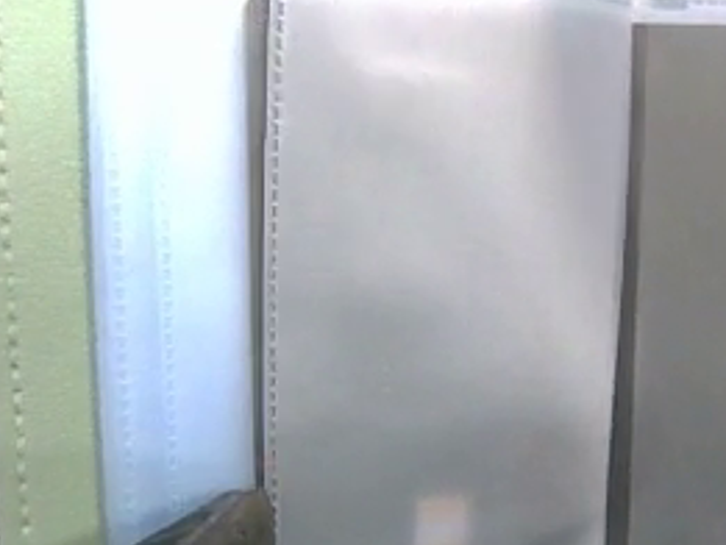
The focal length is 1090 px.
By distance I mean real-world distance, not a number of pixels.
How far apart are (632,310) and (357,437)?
47 millimetres

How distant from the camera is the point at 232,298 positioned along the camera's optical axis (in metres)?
0.15

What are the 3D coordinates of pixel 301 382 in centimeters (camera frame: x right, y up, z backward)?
(-0.8, -1.5, -15.0)

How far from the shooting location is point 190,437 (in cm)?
15.0

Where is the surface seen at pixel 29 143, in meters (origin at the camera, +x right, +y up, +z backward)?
(-0.040, 0.015, -0.143)

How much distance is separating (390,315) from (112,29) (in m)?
0.05

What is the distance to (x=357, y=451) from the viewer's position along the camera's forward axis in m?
0.15

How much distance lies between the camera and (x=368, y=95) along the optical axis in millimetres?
149

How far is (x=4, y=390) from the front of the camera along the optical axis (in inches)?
5.69

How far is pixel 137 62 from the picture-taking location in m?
0.14

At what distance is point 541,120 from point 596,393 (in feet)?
0.14

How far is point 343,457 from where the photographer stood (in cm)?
15.3

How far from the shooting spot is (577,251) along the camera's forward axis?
0.16 metres

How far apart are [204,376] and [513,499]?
5.0 centimetres

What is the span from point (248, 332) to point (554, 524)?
5.7 centimetres

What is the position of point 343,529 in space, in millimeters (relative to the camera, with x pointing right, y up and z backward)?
(-3, -37, -155)

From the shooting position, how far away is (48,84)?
0.14 meters

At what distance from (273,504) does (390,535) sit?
0.02 m
